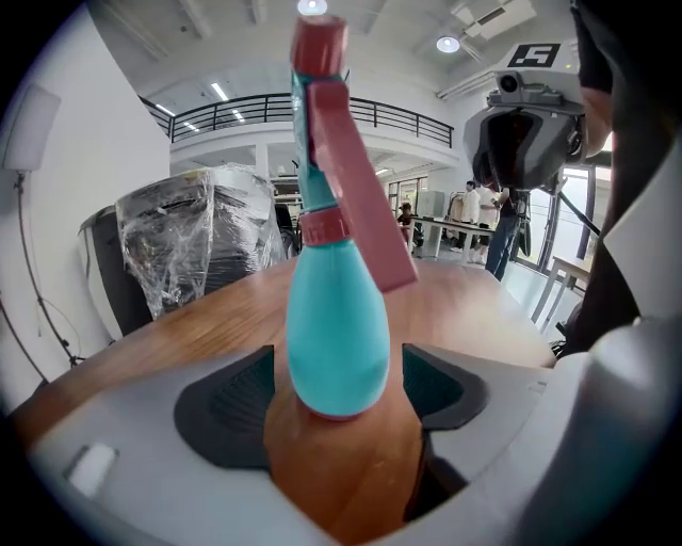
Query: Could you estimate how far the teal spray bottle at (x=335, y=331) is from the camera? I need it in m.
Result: 0.07 metres
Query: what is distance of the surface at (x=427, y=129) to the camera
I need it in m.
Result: 3.06 metres
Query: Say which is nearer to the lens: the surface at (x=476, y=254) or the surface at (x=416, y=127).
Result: The surface at (x=476, y=254)
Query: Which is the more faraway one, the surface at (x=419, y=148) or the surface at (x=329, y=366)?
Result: The surface at (x=419, y=148)
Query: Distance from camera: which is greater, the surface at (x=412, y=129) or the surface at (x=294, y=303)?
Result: The surface at (x=412, y=129)
